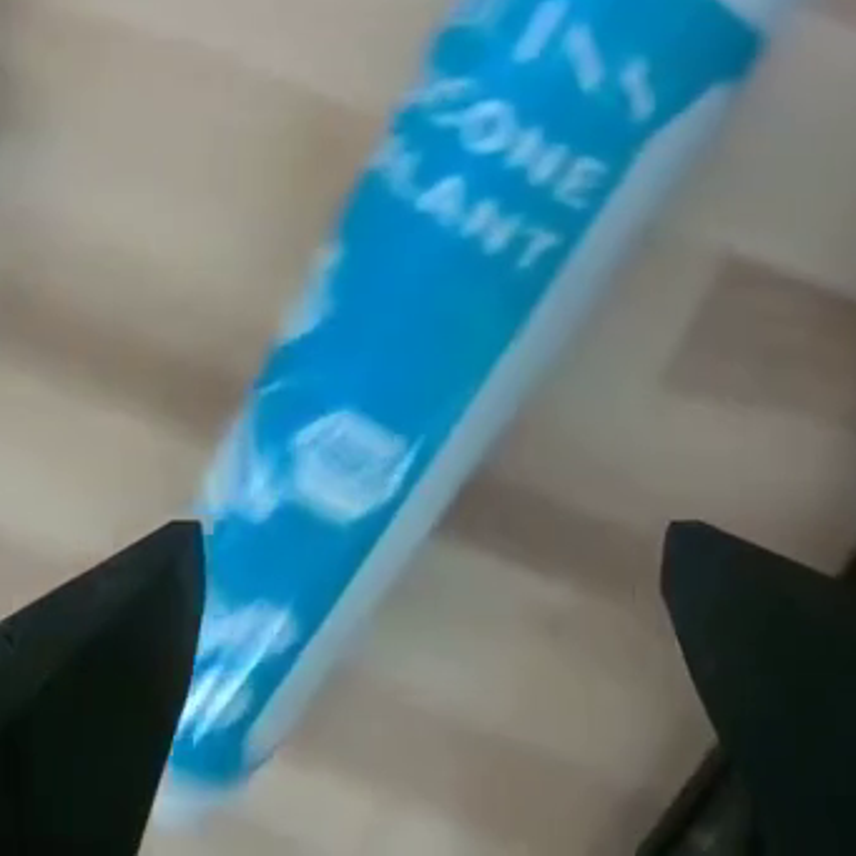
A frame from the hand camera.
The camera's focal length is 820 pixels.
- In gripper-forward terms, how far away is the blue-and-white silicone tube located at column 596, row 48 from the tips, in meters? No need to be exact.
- 0.03 m along the approach axis.
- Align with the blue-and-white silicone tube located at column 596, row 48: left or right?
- The blue-and-white silicone tube located at column 596, row 48? right.
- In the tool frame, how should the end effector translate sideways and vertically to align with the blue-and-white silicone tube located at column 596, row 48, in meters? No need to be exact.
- You'd move 0.02 m to the right and 0.06 m up.
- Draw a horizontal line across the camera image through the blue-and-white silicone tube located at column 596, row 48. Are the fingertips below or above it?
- The fingertips appear below the blue-and-white silicone tube located at column 596, row 48 in the camera image.
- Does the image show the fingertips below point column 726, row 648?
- No.
